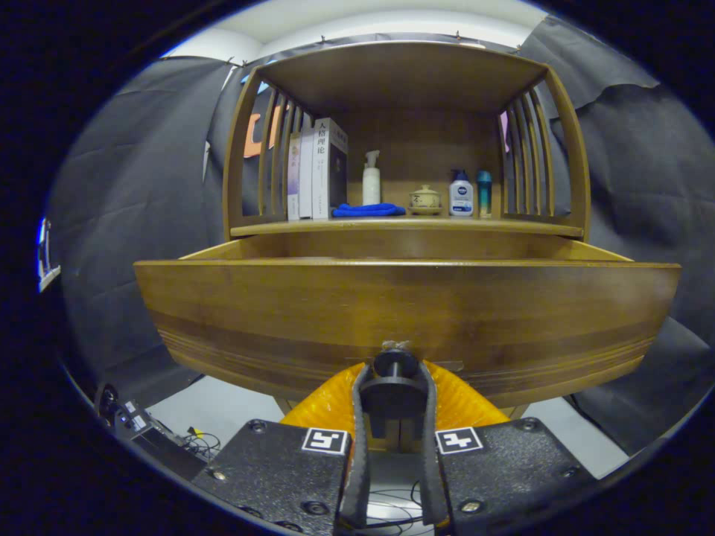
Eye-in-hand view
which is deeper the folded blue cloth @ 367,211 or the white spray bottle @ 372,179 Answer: white spray bottle
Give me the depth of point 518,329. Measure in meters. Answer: 0.123
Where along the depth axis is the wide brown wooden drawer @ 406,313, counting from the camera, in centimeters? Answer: 13.6
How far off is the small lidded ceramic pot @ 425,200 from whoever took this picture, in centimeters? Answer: 51.9
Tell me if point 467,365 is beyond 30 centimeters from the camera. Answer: No
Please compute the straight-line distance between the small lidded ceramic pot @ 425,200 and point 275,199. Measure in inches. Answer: 13.2
